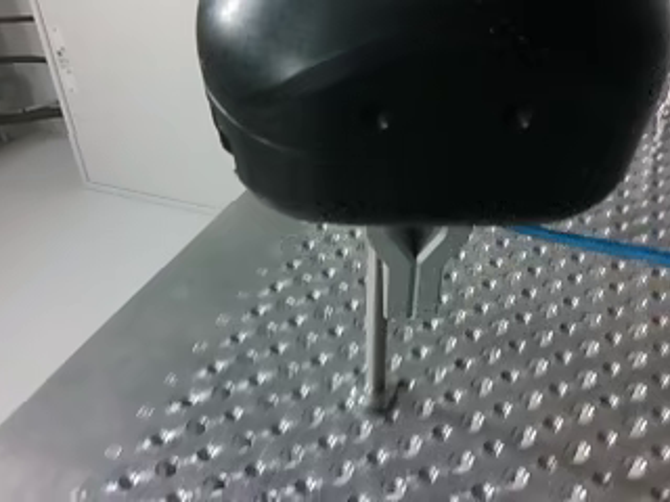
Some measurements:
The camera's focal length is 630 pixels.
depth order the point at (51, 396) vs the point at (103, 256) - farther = point at (103, 256)
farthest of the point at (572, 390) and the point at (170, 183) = point at (170, 183)
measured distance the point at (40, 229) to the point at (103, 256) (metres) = 0.22
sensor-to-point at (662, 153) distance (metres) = 0.43
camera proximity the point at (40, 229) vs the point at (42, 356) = point at (42, 356)
